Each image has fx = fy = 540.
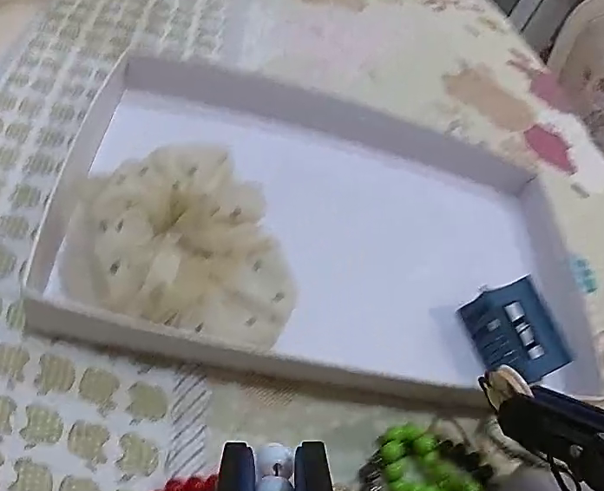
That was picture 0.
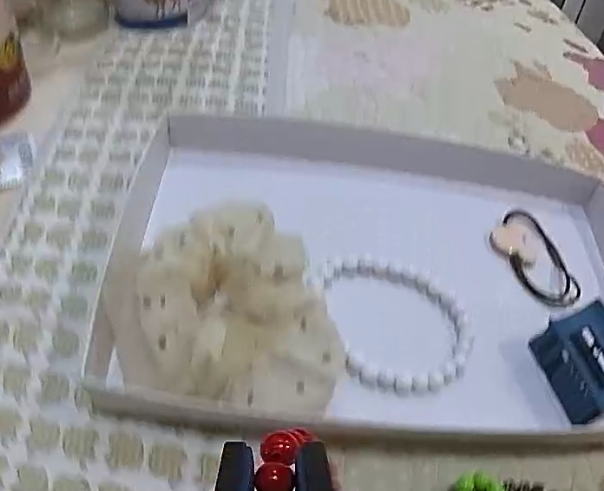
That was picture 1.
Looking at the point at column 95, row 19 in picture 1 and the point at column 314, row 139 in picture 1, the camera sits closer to the point at column 314, row 139 in picture 1.
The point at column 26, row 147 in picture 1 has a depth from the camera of 38 cm.
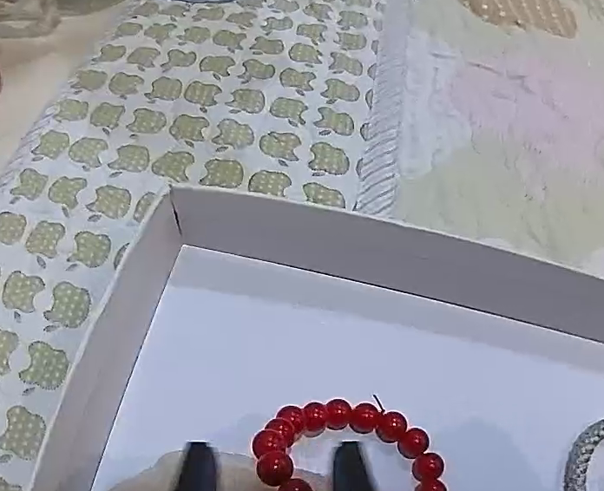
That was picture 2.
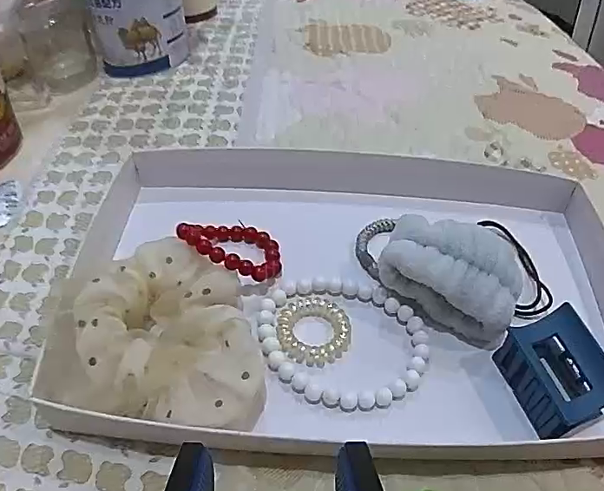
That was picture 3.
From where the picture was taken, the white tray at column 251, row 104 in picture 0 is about 38 cm away.
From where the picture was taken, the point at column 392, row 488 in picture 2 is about 16 cm away.
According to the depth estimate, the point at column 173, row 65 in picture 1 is 46 cm from the camera.
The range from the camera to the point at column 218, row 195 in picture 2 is 19 cm.
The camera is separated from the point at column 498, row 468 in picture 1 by 25 cm.
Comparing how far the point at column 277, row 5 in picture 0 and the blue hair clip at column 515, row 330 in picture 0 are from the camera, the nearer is the blue hair clip at column 515, row 330 in picture 0.
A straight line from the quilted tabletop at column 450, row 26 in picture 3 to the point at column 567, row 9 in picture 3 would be 208 cm long.
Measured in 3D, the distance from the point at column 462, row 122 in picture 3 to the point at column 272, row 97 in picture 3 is 18 cm.
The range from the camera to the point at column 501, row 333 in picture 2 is 20 cm.
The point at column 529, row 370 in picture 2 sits 19 cm from the camera.
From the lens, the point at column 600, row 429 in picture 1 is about 24 cm away.
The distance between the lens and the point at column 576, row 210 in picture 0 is 48 cm.
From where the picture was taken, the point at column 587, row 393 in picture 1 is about 26 cm away.
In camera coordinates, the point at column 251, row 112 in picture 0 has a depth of 38 cm.
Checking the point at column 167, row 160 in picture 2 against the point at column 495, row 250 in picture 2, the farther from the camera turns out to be the point at column 167, row 160 in picture 2.
